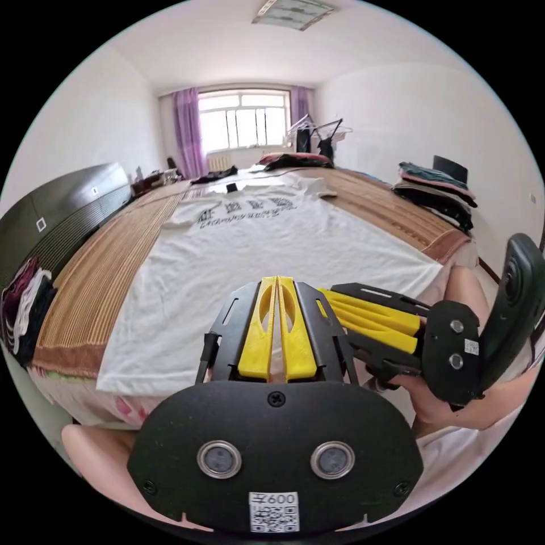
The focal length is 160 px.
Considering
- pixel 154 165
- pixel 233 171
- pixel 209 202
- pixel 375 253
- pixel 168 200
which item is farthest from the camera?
pixel 154 165

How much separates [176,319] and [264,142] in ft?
26.334

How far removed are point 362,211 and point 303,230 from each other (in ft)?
1.262

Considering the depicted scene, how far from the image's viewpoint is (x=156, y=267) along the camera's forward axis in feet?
1.354

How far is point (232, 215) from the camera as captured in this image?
66.8 centimetres

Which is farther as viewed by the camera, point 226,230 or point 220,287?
point 226,230

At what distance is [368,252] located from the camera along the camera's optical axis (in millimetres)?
423

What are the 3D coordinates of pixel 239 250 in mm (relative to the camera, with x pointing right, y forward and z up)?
(-102, 450, 78)

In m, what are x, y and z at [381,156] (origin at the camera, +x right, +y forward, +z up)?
(3.192, 3.361, 3.641)

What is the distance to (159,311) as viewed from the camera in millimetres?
295

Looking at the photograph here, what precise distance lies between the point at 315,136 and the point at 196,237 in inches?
225.50

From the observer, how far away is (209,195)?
100.2 centimetres

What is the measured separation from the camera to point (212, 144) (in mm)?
5005

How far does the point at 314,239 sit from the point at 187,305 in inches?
15.62

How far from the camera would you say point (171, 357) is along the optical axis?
0.223m

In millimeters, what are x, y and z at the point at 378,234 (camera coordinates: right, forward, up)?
(378, 502, 155)

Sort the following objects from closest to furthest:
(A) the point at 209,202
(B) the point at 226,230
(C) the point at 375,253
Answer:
(C) the point at 375,253
(B) the point at 226,230
(A) the point at 209,202

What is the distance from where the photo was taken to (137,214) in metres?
0.956

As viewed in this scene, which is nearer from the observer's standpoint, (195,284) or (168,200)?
(195,284)

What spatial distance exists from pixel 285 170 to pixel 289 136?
18.773ft

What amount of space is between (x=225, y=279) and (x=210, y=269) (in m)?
0.060

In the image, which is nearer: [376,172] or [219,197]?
[219,197]

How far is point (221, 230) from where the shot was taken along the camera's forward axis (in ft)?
1.826
